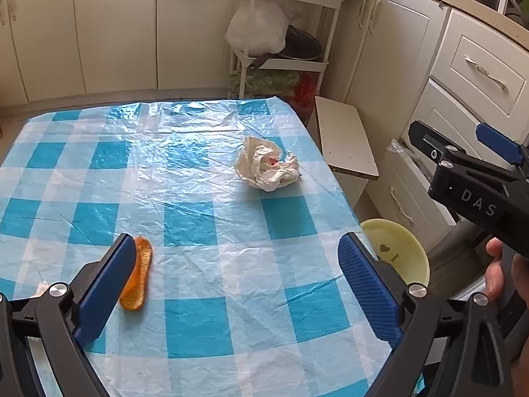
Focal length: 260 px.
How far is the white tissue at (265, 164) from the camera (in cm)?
31.3
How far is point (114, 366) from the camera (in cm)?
14.8
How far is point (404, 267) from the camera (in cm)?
49.3
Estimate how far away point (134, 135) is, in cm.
36.3
